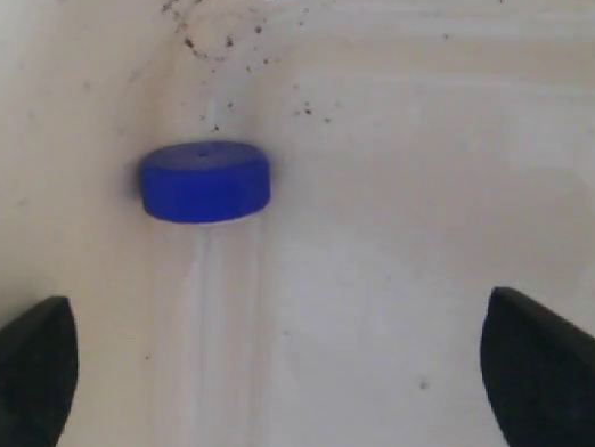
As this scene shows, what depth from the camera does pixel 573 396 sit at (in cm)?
9.1

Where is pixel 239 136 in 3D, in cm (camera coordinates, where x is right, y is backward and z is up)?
(-1.6, -15.2, 2.4)

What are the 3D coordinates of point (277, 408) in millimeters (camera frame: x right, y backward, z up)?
(-6, -178, -57)

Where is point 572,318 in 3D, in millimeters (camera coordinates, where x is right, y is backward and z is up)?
(71, -150, -24)

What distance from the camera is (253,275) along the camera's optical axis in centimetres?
16.8

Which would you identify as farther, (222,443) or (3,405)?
(222,443)

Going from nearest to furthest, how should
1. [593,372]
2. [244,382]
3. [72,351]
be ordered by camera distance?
[593,372]
[72,351]
[244,382]

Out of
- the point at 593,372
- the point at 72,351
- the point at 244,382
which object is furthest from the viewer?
the point at 244,382

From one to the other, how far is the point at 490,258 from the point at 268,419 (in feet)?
0.28

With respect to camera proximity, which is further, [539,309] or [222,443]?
[222,443]

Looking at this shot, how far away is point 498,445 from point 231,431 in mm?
78

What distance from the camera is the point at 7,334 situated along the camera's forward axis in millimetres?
97

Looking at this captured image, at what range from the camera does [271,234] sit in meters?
0.16

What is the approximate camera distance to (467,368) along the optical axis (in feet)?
0.53

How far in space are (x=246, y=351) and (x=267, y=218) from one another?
0.140 feet

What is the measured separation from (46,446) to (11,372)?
0.02 meters

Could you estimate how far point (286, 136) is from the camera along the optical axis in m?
0.15

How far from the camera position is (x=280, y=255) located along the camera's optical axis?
6.49 inches

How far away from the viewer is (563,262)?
14.7 centimetres

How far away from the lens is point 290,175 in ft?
0.52

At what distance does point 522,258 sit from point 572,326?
4.8cm

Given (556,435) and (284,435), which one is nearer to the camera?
(556,435)
